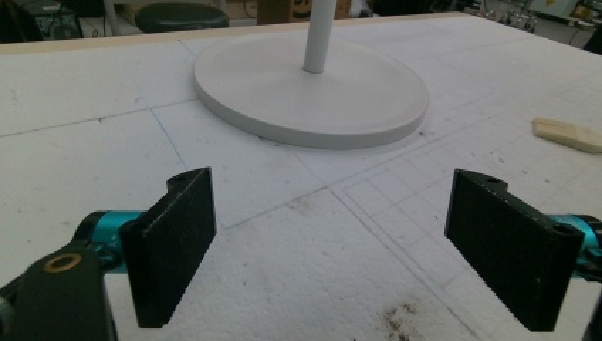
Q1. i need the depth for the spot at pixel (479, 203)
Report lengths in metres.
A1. About 0.088 m.

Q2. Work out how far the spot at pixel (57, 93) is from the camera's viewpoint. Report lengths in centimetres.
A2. About 22.4 cm.

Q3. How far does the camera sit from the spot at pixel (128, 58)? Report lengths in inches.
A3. About 11.0 in.

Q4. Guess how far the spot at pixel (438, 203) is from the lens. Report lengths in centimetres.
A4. About 18.3 cm.

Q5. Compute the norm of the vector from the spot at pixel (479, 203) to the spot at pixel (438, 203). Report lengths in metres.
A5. About 0.100 m.

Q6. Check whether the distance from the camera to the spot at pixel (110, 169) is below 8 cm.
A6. No.

